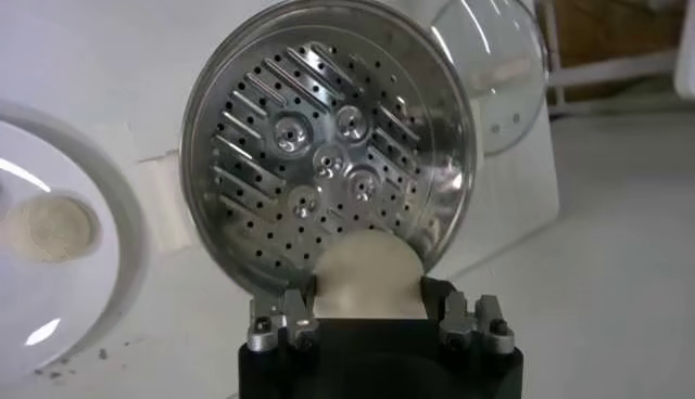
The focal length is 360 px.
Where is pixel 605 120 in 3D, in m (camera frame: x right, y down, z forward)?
(0.891, -0.282, 1.237)

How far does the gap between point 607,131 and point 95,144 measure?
135.2 cm

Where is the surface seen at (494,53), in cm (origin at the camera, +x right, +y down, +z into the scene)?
(25.7, -26.5, 63.6)

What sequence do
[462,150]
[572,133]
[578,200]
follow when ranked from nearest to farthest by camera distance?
1. [462,150]
2. [578,200]
3. [572,133]

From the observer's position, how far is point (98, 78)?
1.401 feet

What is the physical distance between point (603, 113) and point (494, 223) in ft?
3.15

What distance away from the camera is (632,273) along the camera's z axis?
541mm

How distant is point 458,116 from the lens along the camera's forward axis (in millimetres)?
385

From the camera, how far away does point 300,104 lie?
377 millimetres

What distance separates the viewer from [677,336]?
421 mm

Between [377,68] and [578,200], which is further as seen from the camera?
[578,200]

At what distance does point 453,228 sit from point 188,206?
0.27 metres

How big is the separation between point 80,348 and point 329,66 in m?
0.48

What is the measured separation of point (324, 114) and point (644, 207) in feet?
2.27

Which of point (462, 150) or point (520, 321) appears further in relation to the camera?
point (520, 321)

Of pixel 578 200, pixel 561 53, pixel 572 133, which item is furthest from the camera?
pixel 561 53

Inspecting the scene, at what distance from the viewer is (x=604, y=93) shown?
1357mm

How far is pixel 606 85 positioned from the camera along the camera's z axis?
136.6 centimetres

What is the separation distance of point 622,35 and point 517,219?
191.5 cm

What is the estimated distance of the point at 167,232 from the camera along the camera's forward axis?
0.30 metres

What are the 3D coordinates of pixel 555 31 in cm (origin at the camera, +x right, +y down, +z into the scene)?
(102.7, -85.3, 177.6)

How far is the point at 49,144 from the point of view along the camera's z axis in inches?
15.65

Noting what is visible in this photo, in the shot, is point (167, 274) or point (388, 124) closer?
point (388, 124)
